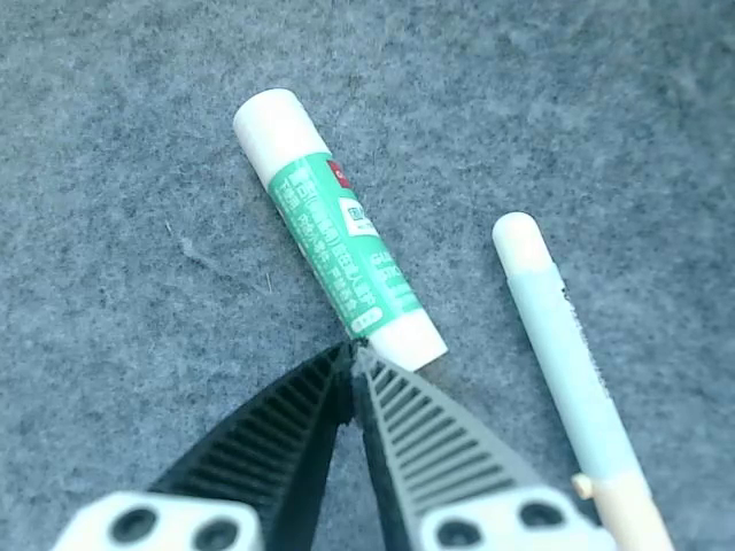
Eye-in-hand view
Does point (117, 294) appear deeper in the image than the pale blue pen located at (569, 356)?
yes
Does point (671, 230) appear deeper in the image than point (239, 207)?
no
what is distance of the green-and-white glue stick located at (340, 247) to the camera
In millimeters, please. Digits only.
133
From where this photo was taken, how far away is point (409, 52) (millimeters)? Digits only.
149
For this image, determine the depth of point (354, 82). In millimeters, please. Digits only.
152
